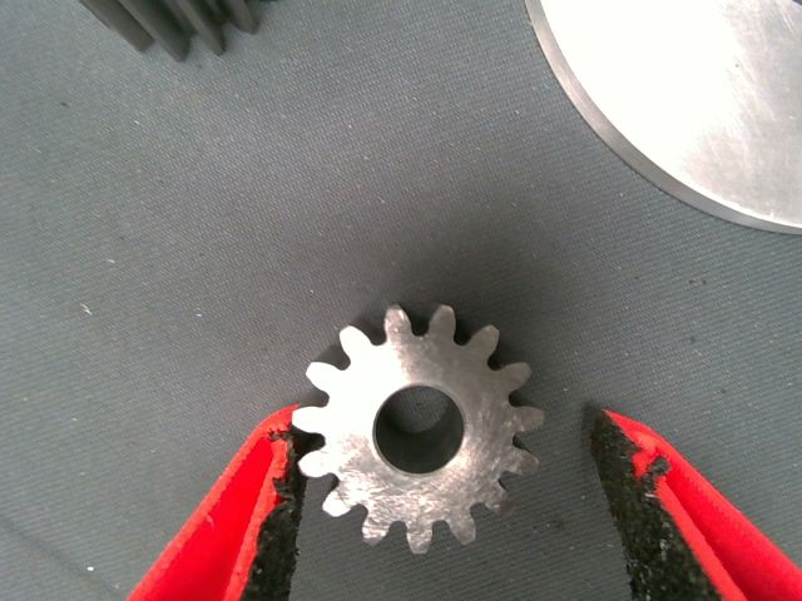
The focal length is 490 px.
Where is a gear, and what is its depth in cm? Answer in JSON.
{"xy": [444, 493], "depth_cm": 8.7}
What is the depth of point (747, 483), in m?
0.106
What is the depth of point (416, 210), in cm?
10.1
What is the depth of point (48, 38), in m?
0.097
